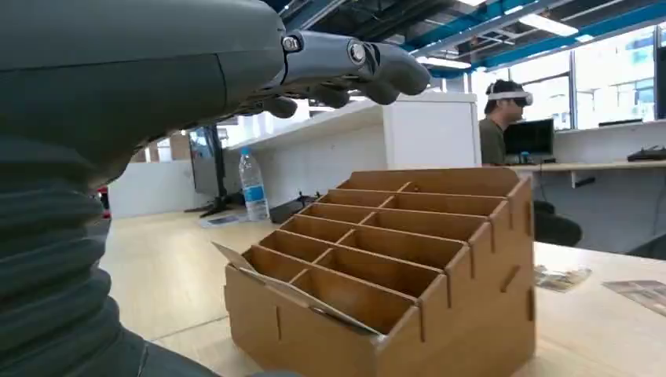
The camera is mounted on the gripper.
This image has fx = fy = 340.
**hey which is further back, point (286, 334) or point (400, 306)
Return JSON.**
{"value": "point (286, 334)"}

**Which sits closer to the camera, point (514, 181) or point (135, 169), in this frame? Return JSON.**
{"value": "point (514, 181)"}

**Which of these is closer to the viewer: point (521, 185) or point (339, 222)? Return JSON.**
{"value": "point (521, 185)"}

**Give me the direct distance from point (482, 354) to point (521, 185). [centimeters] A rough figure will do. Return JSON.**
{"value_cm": 11}

